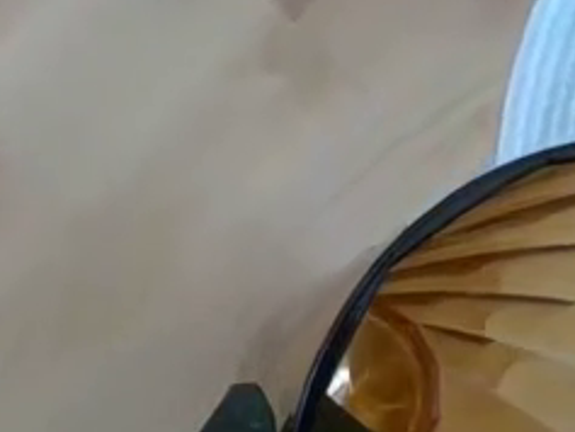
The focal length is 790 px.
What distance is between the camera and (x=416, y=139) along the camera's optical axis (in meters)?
0.259

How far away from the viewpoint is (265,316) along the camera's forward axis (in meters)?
0.245

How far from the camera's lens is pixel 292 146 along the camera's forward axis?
0.251m

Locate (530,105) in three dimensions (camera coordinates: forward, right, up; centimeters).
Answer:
(26.6, 7.7, 3.5)

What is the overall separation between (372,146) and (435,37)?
0.041m

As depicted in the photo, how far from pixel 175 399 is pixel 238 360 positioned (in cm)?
2.3

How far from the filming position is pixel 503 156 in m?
0.262

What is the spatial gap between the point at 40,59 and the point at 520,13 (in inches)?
6.10

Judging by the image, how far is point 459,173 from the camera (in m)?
0.261

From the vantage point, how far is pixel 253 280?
245mm

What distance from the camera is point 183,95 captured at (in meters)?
0.246

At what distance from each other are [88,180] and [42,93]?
0.098 ft

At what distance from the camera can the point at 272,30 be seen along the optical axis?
254mm

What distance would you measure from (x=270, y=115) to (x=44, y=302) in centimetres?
9.1

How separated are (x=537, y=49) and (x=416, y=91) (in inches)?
1.67

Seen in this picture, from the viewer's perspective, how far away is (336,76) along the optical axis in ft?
0.841

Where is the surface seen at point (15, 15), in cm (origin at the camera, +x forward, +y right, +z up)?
(23.9, -8.3, 6.1)

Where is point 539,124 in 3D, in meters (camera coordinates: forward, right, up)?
(0.265, 0.081, 0.029)
